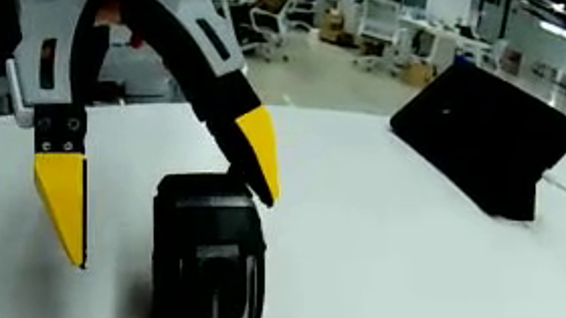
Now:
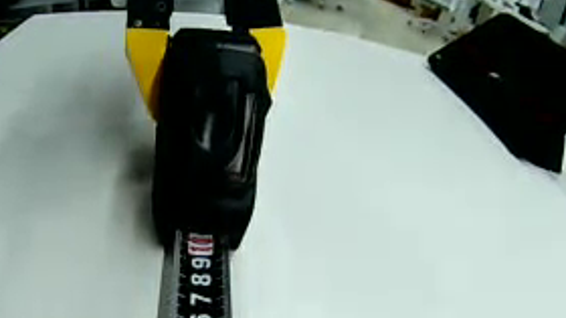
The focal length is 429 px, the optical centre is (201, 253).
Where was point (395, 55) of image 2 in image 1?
[357, 121]
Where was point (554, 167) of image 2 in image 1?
[528, 216]
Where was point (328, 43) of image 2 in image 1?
[297, 122]
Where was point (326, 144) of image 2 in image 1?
[307, 247]
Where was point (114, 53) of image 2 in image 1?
hidden
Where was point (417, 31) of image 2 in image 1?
[363, 70]
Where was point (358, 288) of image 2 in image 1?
out of view
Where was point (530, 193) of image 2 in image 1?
[507, 249]
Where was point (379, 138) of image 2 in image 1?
[357, 228]
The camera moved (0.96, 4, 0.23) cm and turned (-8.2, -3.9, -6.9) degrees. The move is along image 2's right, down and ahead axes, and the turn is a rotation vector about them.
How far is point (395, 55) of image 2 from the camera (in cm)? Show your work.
In image 1: (357, 121)
Lens distortion: too large to triangulate
Estimated depth ~ 47.7 cm
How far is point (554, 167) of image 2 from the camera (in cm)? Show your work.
In image 1: (528, 216)
Lens distortion: too large to triangulate
Estimated depth ~ 31.6 cm
